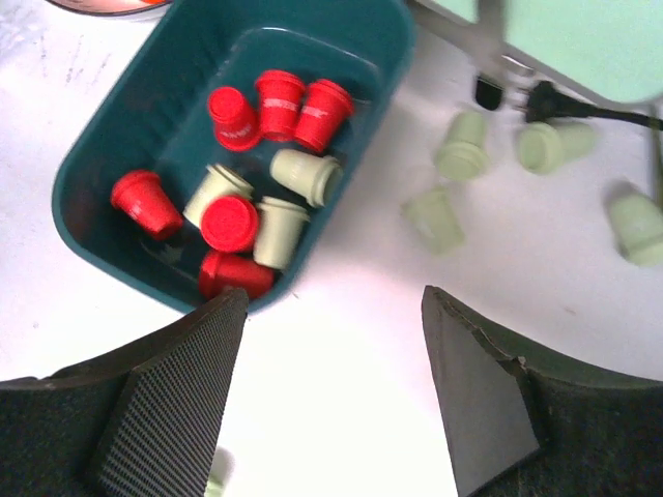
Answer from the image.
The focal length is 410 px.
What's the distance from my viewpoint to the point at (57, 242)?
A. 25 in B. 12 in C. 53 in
B

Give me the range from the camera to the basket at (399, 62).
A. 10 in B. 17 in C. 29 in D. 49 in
A

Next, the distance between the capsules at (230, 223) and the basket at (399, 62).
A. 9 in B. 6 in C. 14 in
B

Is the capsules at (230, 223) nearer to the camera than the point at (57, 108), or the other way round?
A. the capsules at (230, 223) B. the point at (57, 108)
A

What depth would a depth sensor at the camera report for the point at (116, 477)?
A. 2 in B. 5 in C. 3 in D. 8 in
C

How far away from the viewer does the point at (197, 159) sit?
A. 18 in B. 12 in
B

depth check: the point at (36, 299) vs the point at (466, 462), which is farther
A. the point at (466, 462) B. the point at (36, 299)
B

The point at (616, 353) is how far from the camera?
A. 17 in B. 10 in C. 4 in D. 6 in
B

